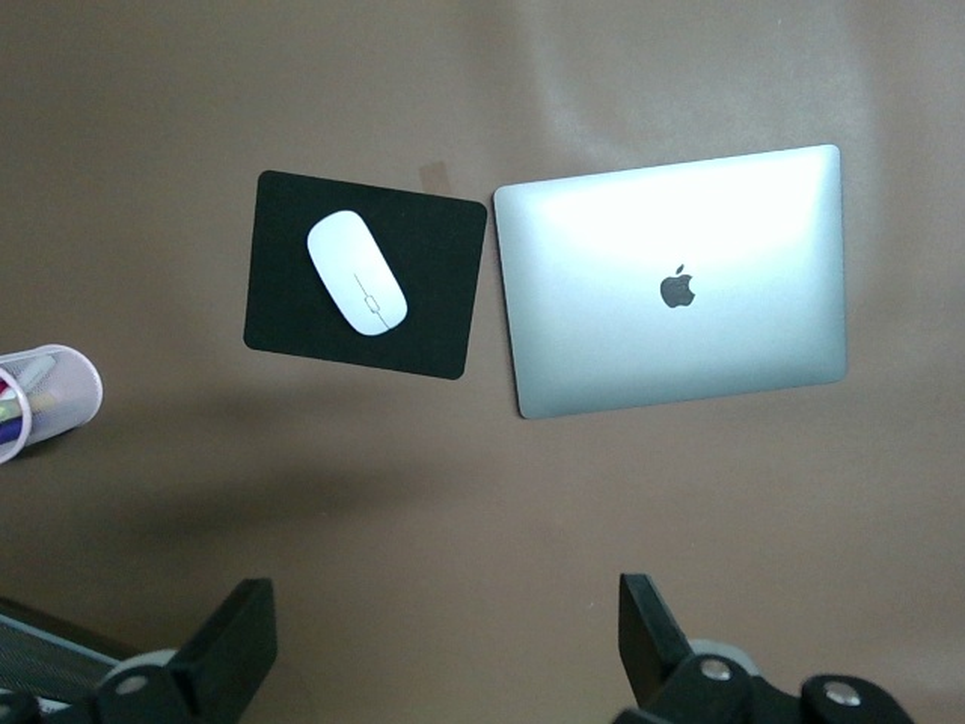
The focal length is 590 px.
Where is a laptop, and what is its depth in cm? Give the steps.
Pixel: (679, 282)
Endpoints: (507, 303), (842, 262)
Apparent size = sqrt((842 - 507)**2 + (303 - 262)**2) = 337 px
Real size ~ 30.2 cm
Distance = focal length * real size / apparent size = 590 * 30.2 / 337 = 52.9 cm
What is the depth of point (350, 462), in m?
0.560
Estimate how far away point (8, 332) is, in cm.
54.1
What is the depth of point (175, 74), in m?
0.501
